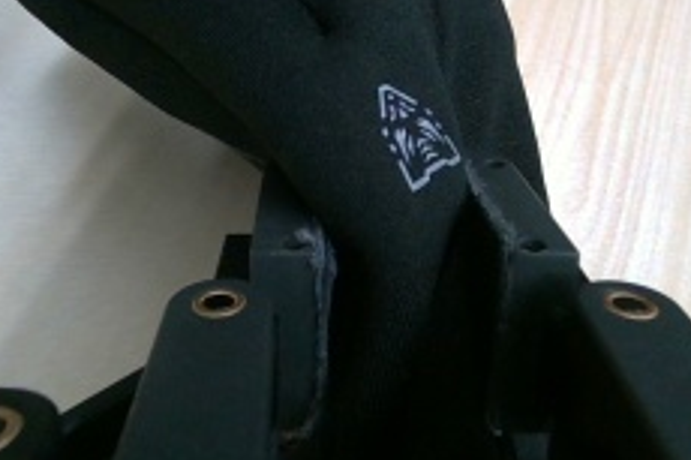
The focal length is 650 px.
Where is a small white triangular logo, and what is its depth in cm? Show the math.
Position in the image: (419, 136)
Opposite edges: (379, 86), (437, 173)
Apparent span = √((437 - 379)² + (173 - 86)²) = 105 px
Physical span ≈ 1.4 cm
Distance = focal length · physical span / apparent span = 650 · 1.4 / 105 = 8.7 cm
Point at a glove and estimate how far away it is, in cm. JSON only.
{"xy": [292, 10], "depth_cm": 8.9}
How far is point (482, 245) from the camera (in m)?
0.085
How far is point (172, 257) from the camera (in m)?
0.150
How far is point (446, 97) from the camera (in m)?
0.094
